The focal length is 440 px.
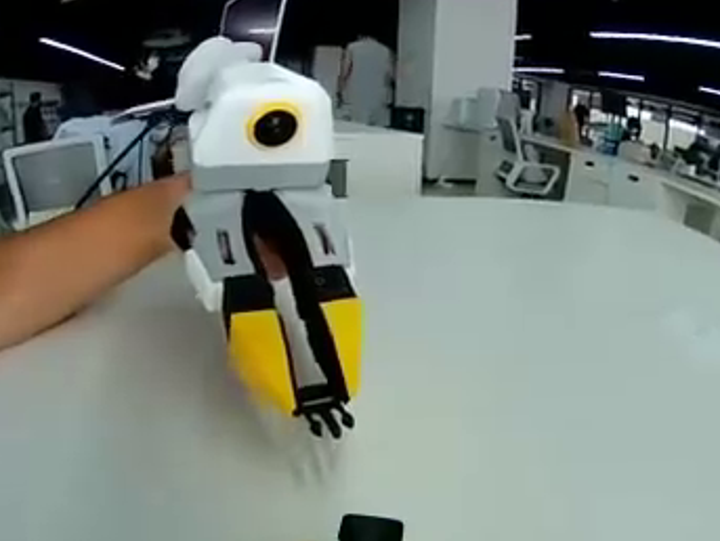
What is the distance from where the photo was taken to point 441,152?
186.18 inches

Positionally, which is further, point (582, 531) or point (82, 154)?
point (82, 154)

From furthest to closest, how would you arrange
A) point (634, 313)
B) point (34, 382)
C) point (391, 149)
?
point (391, 149)
point (634, 313)
point (34, 382)

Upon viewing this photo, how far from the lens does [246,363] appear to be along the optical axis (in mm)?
177

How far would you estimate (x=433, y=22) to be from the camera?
14.051 feet

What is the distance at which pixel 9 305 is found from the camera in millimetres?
253

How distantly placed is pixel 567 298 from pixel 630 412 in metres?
0.158

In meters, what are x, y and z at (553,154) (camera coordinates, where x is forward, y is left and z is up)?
(3.178, -1.495, 0.978)

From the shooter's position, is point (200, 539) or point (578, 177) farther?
point (578, 177)

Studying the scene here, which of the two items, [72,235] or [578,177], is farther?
[578,177]

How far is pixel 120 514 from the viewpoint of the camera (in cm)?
14.2

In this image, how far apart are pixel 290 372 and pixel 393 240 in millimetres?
322

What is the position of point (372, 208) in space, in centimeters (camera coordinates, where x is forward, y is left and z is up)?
(62.7, -1.8, 8.9)

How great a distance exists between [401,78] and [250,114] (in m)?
5.476

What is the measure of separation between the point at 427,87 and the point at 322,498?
5.003 meters

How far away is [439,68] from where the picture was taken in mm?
4434

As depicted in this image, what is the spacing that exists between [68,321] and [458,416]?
0.309m

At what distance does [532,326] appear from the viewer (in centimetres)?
30.7

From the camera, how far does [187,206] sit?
0.227 meters

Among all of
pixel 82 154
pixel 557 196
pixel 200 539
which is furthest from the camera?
pixel 557 196

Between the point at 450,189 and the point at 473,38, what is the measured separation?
71.68 inches

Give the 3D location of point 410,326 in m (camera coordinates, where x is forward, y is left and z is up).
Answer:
(0.301, -0.035, -0.038)

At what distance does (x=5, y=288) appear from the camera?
0.251m
